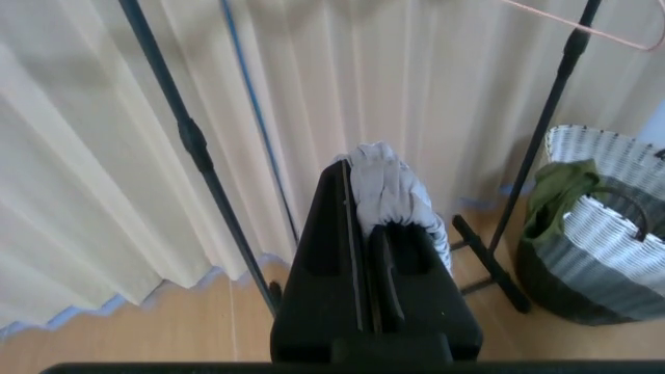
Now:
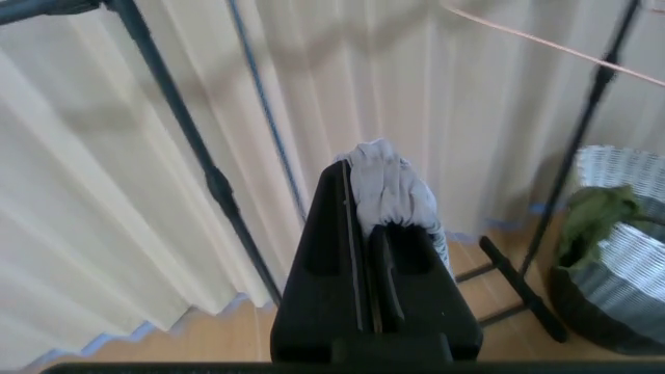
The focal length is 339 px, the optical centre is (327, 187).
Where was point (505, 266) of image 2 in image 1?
[476, 243]
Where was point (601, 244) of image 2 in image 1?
[564, 216]
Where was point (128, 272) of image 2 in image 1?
[97, 241]
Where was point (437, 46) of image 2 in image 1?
[418, 15]
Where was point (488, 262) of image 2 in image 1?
[460, 239]
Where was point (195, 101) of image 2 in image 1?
[171, 58]
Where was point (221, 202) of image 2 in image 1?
[194, 153]
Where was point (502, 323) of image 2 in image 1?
[471, 296]
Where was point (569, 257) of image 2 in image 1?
[535, 228]
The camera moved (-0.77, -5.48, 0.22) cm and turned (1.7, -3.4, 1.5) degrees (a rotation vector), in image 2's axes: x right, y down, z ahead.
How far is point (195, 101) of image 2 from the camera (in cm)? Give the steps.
In image 1: (171, 58)
Lens distortion: small
With the camera's turn undone = (171, 58) rotated by (-1.7, 3.4, -1.5) degrees = (193, 76)
Parallax in y = 76 − 101 = -25 px
Pixels from centre = 76 − 187 = -111 px
Depth = (focal length × move down − pixels from centre × move ahead) / parallax = (339 × (-5.48) − (-111) × 0.22) / (-25) = (-1857.72 − (-24.42)) / (-25) = -1833.3 / (-25) = 73.3 cm
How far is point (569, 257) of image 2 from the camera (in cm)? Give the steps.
In image 1: (535, 228)
Lens distortion: small
With the camera's turn undone = (535, 228) rotated by (-1.7, 3.4, -1.5) degrees = (566, 234)
Parallax in y = 234 − 257 = -23 px
Pixels from centre = 234 − 187 = 47 px
Depth = (focal length × move down − pixels from centre × move ahead) / parallax = (339 × (-5.48) − 47 × 0.22) / (-23) = (-1857.72 − 10.34) / (-23) = -1868.06 / (-23) = 81.2 cm
